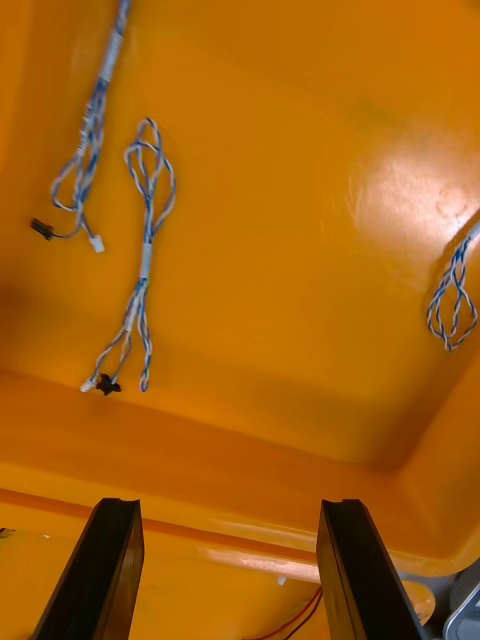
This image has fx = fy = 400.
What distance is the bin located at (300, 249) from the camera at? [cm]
roughly 22.0 cm
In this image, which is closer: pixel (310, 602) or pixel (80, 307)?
pixel (80, 307)
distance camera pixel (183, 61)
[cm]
roughly 18.2 cm
